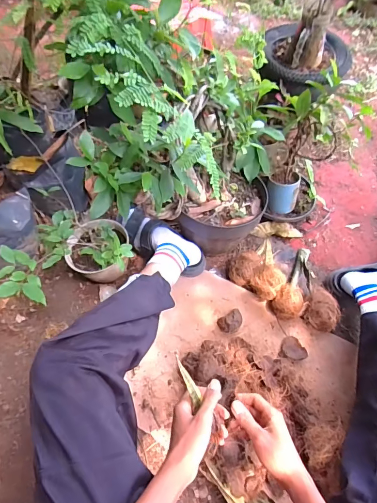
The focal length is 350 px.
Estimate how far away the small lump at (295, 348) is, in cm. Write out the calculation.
Edge pixels: (280, 352), (307, 352)
True size ≈ 6.5 cm
Size in the image = 307 − 280 = 27 px
Distance from the camera = focal length × true size / size in the image = 350 × 6.5 / 27 = 84.3 cm
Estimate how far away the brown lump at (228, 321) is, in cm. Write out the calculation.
Edge pixels: (219, 329), (241, 315)
True size ≈ 6.3 cm
Size in the image = √((241 − 219)² + (329 − 315)²) = 26 px
Distance from the camera = focal length × true size / size in the image = 350 × 6.3 / 26 = 84.8 cm
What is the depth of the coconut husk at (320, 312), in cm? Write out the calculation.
Edge pixels: (329, 292), (316, 330)
True size ≈ 9.8 cm
Size in the image = √((329 − 316)² + (330 − 292)²) = 40 px
Distance from the camera = focal length × true size / size in the image = 350 × 9.8 / 40 = 85.8 cm
